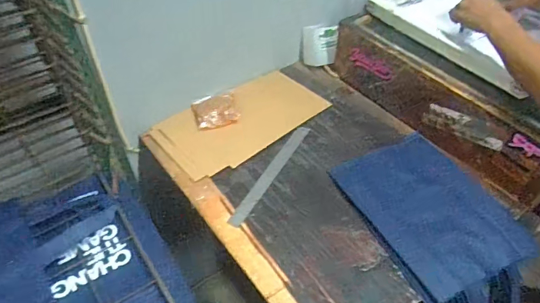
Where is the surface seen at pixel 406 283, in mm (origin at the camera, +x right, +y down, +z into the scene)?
(237, 229, 747)

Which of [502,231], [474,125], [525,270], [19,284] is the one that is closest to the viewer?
[19,284]

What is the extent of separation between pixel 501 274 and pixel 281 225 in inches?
16.04

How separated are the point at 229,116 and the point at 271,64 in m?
0.410

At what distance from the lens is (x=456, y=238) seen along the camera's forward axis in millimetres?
799

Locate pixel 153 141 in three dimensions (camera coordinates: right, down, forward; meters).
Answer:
(-0.283, -0.023, 1.042)

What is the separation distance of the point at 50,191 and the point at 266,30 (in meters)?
0.834

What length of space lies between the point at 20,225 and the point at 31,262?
0.078 metres

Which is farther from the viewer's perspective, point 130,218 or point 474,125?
point 474,125

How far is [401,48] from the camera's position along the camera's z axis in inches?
39.37

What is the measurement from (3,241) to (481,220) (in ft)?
2.808

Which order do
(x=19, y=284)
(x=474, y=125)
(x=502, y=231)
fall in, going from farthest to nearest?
1. (x=474, y=125)
2. (x=502, y=231)
3. (x=19, y=284)

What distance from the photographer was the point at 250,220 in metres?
0.861

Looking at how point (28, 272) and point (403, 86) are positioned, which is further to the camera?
point (403, 86)

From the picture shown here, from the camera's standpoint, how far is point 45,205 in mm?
779

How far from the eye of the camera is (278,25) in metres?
1.355

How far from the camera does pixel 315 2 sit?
1285 mm

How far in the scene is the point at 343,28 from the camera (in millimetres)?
1089

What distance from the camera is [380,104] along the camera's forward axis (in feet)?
3.615

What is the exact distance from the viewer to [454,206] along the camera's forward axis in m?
0.841

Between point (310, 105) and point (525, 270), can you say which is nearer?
point (310, 105)

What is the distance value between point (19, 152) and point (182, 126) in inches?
15.77

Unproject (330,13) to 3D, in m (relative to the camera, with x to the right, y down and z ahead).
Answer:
(0.182, -0.415, 1.293)
